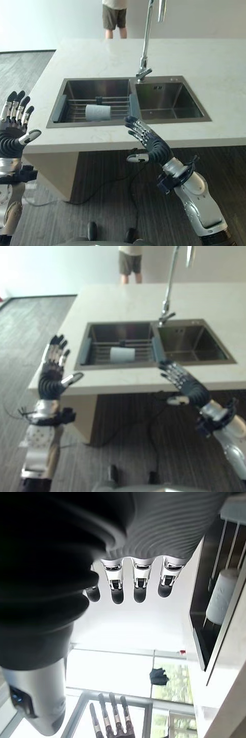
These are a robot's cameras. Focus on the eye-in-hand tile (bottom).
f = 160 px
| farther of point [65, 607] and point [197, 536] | point [197, 536] |
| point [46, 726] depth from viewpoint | 8 centimeters |
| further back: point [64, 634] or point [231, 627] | point [231, 627] |
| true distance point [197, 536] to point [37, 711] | 12 centimeters |
